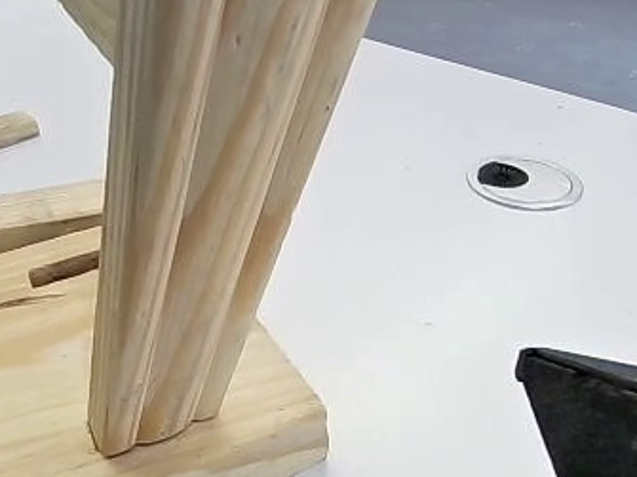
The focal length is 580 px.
<question>Can you estimate how far pixel (442, 151) is from the standing leg at (223, 137) in cm? Reply in plain English.</question>
<answer>28.5 cm or so.</answer>
<question>How far off is pixel (231, 82) from whoever took this picture in cm? Reply in plain English.</question>
<answer>9.4 cm, roughly.</answer>
<question>Okay, how far behind the standing leg at (223, 137) does pixel (52, 166) sit in cm? Reply in plain English.</question>
<answer>Pixel (52, 166) sits 25.2 cm further back.</answer>
<question>Which is closer to where the photo was taken from, pixel (628, 324) or pixel (269, 46)? Reply in plain English.</question>
<answer>Pretty sure it's pixel (269, 46).</answer>
<question>Depth reading at pixel (624, 272) in cm? Reply in plain English.</question>
<answer>Close to 27.8 cm.</answer>
<question>How far into the scene is pixel (445, 238), counting from the camera in cm? Reply in plain English.</question>
<answer>Around 29.9 cm.</answer>
